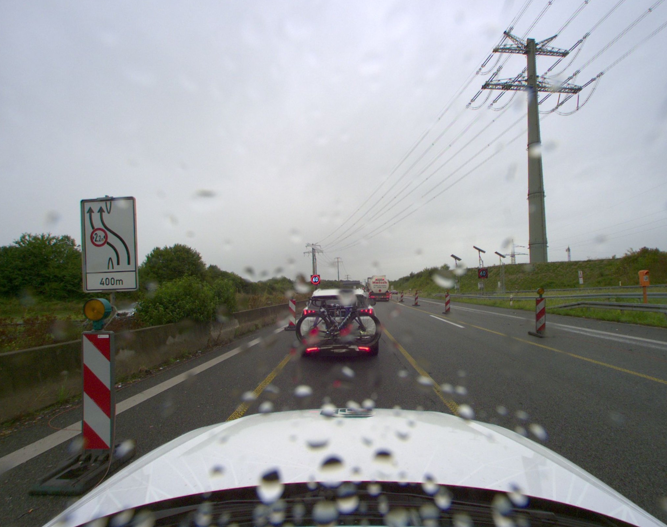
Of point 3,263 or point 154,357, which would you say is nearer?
point 154,357

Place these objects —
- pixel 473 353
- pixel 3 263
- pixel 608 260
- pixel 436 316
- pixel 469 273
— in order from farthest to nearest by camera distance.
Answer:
pixel 469 273
pixel 608 260
pixel 3 263
pixel 436 316
pixel 473 353

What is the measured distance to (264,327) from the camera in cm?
1323

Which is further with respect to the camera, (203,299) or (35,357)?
(203,299)

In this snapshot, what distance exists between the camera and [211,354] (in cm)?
773

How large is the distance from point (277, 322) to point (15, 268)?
171ft

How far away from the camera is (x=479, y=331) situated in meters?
10.9

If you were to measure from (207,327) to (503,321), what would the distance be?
12227 mm

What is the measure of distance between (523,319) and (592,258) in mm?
54156

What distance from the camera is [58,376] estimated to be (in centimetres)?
455

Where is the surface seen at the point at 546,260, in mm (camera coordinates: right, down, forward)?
(49535, -588, 72808)

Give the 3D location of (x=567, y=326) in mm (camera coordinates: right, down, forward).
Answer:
(8699, 2317, 11440)

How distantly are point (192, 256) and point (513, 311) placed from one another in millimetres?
64581

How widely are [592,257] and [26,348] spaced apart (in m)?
70.4

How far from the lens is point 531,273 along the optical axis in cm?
5986

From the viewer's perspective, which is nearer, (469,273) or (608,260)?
(608,260)

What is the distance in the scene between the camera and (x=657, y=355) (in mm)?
6544

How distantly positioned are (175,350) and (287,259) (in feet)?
20.8

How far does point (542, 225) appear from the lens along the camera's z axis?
7369 centimetres

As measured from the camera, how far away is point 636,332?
9868 millimetres

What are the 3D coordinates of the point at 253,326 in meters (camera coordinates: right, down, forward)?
(-3.12, 2.44, 12.28)

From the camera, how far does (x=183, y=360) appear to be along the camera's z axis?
7.08 m

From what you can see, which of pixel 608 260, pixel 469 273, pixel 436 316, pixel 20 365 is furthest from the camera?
pixel 469 273
